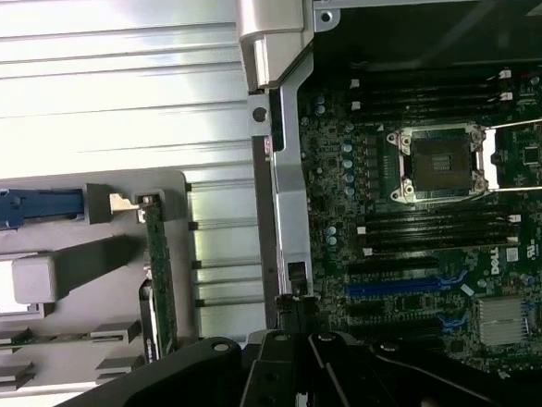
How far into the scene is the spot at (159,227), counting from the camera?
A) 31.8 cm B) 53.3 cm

A)

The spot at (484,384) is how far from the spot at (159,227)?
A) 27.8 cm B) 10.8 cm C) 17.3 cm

A)

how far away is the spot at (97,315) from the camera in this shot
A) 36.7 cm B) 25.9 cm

A)

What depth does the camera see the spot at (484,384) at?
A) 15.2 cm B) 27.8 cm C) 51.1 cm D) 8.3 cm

D)

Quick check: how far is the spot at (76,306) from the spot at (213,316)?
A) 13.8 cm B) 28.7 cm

A)

